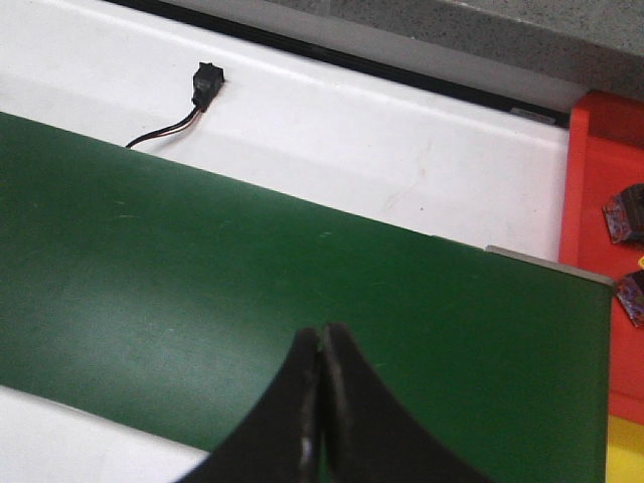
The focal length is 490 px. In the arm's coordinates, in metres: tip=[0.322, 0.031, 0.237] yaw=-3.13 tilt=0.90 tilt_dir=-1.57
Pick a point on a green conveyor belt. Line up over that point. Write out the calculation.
Green conveyor belt: pixel (162, 281)
Spot straight below the gripper: (328, 449)
Offset right in the image ≈ -0.090 m
Offset up in the image ≈ 0.088 m
Image right, in the arm's axes = (cos(yaw), sin(yaw)) = (cos(-3.13), sin(-3.13)) = (-1.000, -0.012)
Image up, in the arm's axes = (-sin(yaw), cos(yaw)) = (0.012, -1.000)
Move = offset right × image right + offset up × image up = -0.090 × (-1.000, -0.012) + 0.088 × (0.012, -1.000) = (0.091, -0.087) m
New position = tip + move = (0.322, 0.031) + (0.091, -0.087) = (0.413, -0.056) m
Distance to move = √(0.091² + (-0.087)²) = 0.126 m
Lined up before moving (within 0.02 m)? 0.126 ≥ 0.02, so no
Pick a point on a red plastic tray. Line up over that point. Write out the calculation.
Red plastic tray: pixel (607, 123)
Spot straight below the gripper: (328, 449)
Offset right in the image ≈ 0.233 m
Offset up in the image ≈ 0.241 m
Image right, in the arm's axes = (cos(yaw), sin(yaw)) = (cos(-3.13), sin(-3.13)) = (-1.000, -0.012)
Image up, in the arm's axes = (-sin(yaw), cos(yaw)) = (0.012, -1.000)
Move = offset right × image right + offset up × image up = 0.233 × (-1.000, -0.012) + 0.241 × (0.012, -1.000) = (-0.230, -0.244) m
New position = tip + move = (0.322, 0.031) + (-0.230, -0.244) = (0.092, -0.213) m
Distance to move = √((-0.230)² + (-0.244)²) = 0.335 m
Lined up before moving (within 0.02 m)? 0.335 ≥ 0.02, so no
